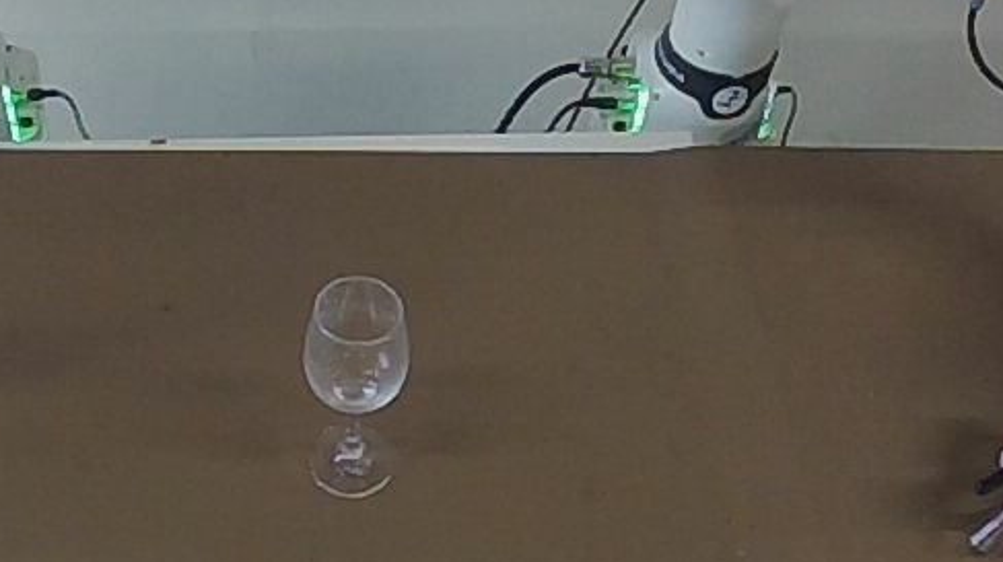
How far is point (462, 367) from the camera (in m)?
1.099
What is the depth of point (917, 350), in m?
1.108
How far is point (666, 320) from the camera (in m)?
1.133
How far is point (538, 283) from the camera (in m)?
1.154
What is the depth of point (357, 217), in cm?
119.9
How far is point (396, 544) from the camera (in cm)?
99.4
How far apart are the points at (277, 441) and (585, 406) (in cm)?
26.4
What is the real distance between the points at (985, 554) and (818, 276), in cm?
29.4
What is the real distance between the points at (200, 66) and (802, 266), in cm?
107.3
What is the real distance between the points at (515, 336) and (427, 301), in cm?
8.7
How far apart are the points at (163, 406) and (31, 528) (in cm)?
15.3
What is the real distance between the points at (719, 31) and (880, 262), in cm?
27.8
